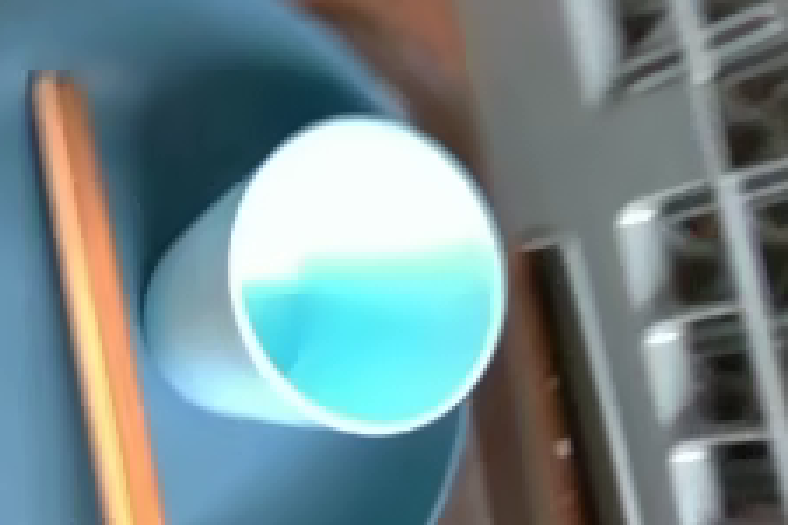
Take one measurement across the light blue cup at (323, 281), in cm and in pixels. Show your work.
Physical size ~ 7.5 cm
Edges: (231, 189), (449, 407)
Size in the image = sqrt((449 - 231)**2 + (407 - 189)**2) = 308 px
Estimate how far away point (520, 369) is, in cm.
40.4
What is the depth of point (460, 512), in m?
0.39
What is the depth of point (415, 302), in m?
0.31
